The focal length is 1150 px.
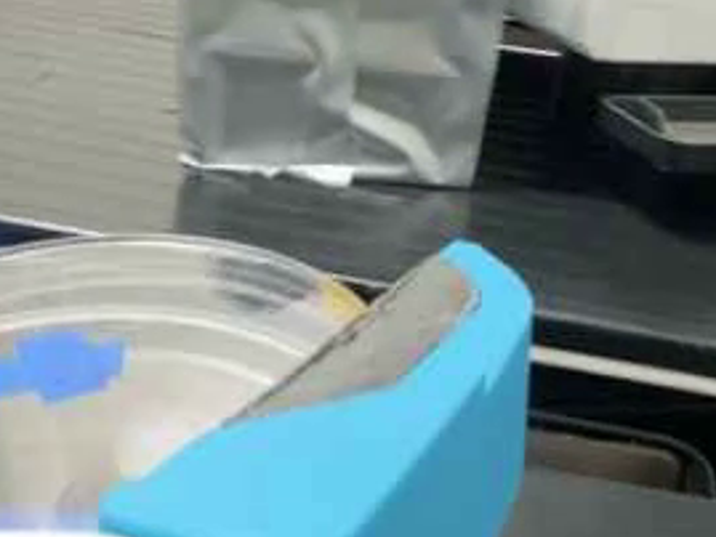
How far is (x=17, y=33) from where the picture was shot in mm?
463

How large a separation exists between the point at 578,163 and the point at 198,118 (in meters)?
0.127

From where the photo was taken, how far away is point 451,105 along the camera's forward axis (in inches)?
13.18

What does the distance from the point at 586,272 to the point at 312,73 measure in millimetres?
98

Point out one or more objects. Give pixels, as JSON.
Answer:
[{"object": "clear round dish", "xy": [214, 325]}]

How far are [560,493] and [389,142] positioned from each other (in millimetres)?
155

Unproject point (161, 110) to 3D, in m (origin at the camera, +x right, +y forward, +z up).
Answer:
(-0.066, 0.393, 0.054)

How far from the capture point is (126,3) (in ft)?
1.709

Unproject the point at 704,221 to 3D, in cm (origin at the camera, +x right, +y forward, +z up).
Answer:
(10.3, 33.9, 1.4)

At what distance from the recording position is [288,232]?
0.311m

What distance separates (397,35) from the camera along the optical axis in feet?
1.072

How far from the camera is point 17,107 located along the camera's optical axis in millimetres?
385

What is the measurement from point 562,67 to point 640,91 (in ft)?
0.150

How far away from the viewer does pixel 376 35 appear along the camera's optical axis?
327 millimetres

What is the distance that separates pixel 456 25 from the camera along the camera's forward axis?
12.78 inches
